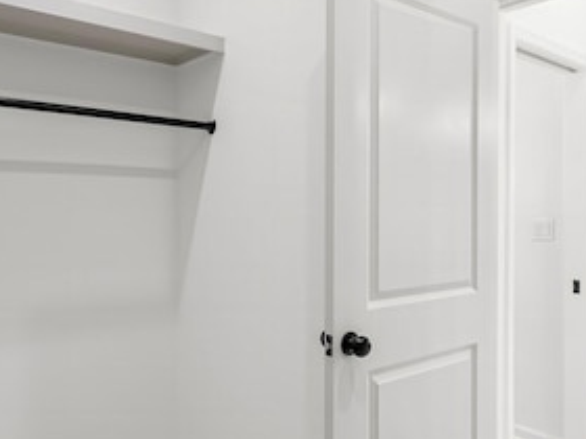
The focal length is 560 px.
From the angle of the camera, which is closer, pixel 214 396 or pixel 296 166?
pixel 296 166

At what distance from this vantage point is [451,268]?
186cm

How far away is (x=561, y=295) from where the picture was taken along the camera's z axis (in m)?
3.10

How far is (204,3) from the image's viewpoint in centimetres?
253

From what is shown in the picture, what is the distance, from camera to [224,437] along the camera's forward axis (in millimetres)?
2390

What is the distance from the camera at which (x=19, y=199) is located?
2.26 m

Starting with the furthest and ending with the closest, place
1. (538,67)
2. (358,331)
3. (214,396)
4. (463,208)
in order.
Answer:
(538,67) > (214,396) > (463,208) > (358,331)

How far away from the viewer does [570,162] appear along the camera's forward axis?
3048 millimetres

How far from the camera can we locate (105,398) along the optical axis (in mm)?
2502

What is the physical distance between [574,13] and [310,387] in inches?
90.3

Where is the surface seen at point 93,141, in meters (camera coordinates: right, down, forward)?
(-0.89, -0.35, 2.45)

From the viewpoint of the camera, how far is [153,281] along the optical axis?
266cm

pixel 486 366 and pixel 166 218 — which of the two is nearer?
pixel 486 366

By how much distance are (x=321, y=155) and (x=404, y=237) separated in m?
0.45

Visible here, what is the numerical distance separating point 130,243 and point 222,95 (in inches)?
31.9

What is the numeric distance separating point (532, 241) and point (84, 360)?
8.28ft

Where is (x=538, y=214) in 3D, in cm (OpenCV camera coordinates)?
(142, -3, 327)

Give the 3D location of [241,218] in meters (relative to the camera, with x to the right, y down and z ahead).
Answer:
(-0.22, -0.01, 2.30)

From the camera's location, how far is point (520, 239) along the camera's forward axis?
339 centimetres

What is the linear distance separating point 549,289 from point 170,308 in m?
2.11

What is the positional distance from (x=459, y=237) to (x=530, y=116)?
1778 millimetres

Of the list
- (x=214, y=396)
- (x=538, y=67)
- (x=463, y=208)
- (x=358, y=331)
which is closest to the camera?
(x=358, y=331)

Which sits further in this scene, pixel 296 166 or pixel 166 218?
pixel 166 218
